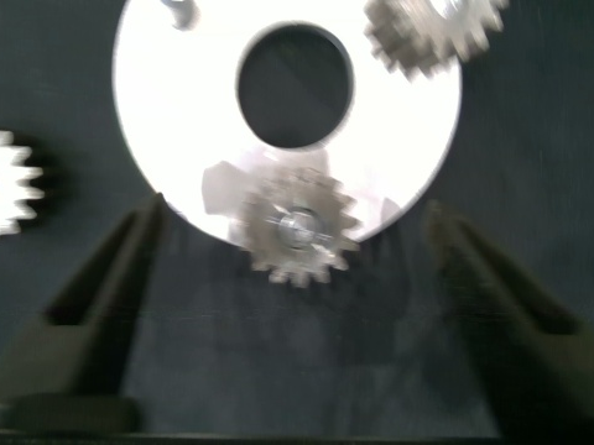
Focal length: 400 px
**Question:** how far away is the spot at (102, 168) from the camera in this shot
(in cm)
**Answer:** Its depth is about 16 cm.

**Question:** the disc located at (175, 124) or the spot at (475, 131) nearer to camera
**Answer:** That would be the disc located at (175, 124).

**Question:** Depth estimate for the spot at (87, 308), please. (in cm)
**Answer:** The camera is 8 cm from the spot at (87, 308).

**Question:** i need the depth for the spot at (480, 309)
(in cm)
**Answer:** It's roughly 10 cm from the lens.

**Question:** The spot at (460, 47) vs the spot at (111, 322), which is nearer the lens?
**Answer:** Should be the spot at (111, 322).

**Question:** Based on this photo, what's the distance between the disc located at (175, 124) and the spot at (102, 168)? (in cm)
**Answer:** My estimate is 4 cm.

